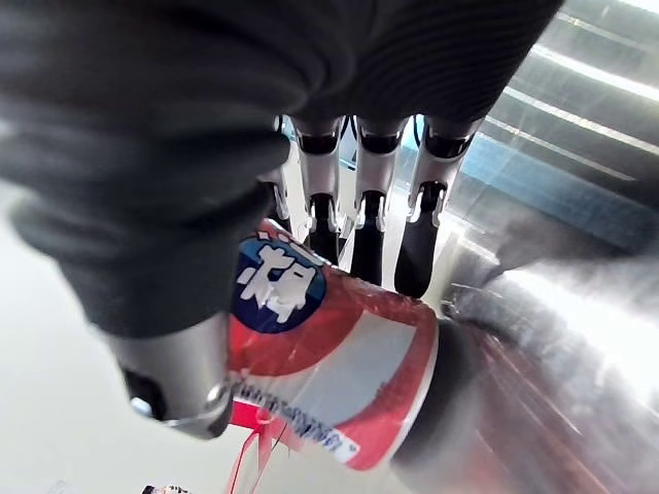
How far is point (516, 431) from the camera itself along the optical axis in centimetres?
11.3

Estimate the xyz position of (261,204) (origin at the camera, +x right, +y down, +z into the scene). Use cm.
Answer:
(-1.3, -1.1, 6.5)

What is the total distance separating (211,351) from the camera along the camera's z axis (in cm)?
7.3

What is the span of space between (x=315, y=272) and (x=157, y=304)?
5.1 centimetres

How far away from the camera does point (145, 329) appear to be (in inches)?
2.46

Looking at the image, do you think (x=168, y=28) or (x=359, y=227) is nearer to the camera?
(x=168, y=28)

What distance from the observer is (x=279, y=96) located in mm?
56

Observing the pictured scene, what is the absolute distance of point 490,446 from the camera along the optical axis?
11.2cm

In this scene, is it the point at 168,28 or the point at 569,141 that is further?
the point at 569,141

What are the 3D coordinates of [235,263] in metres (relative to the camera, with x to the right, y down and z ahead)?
(-0.019, 0.001, 0.069)

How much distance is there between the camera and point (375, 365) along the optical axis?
93mm

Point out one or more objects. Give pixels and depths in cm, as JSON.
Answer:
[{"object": "gum tub", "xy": [330, 371], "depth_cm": 9.1}]

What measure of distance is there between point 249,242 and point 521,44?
83 millimetres

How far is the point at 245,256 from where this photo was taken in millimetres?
95

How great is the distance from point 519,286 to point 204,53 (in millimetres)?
189

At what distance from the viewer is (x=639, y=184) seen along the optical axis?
0.183 metres

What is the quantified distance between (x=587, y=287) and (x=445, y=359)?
98 mm

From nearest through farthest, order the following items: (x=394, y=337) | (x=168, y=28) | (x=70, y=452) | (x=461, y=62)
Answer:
1. (x=168, y=28)
2. (x=461, y=62)
3. (x=394, y=337)
4. (x=70, y=452)
